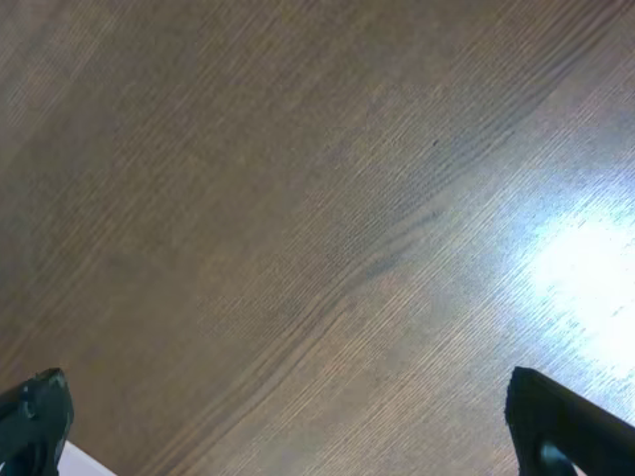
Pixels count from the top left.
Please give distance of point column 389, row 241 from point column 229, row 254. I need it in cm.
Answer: Around 12.3 centimetres.
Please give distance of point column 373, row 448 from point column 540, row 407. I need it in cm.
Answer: Around 29.5 centimetres.
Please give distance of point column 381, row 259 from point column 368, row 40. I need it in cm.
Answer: Around 16.2 centimetres.
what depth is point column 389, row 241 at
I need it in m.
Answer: Around 0.332 metres.
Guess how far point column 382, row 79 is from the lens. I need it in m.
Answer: It's 0.319 metres away.
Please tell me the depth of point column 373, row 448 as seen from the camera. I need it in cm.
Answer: The depth is 34.9 centimetres.
